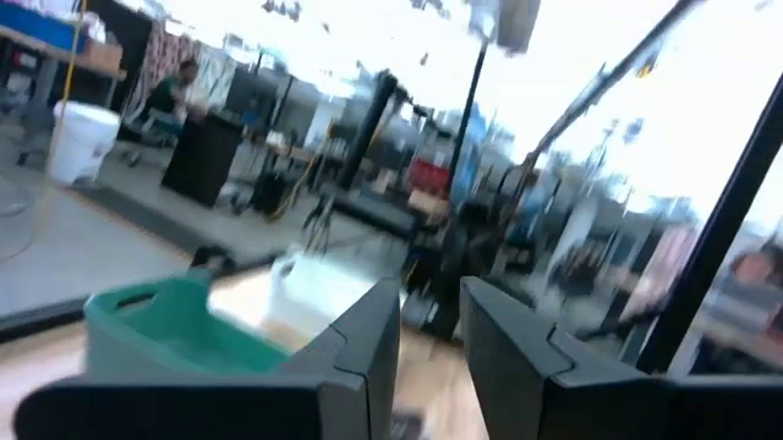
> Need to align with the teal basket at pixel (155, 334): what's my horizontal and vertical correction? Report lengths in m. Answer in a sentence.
That's 0.261 m left and 0.194 m down.
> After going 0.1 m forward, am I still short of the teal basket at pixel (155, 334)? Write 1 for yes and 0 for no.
1
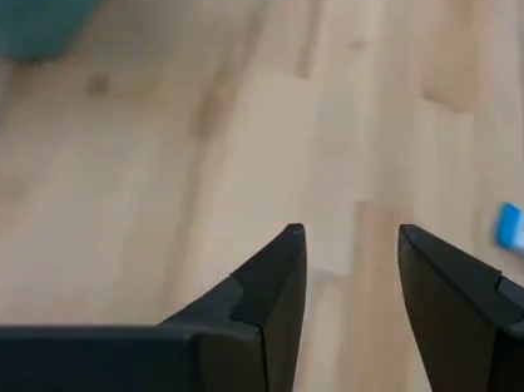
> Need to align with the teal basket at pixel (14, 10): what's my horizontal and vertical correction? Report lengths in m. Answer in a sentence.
That's 0.155 m left and 0.062 m up.
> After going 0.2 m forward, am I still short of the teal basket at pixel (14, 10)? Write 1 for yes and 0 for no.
0
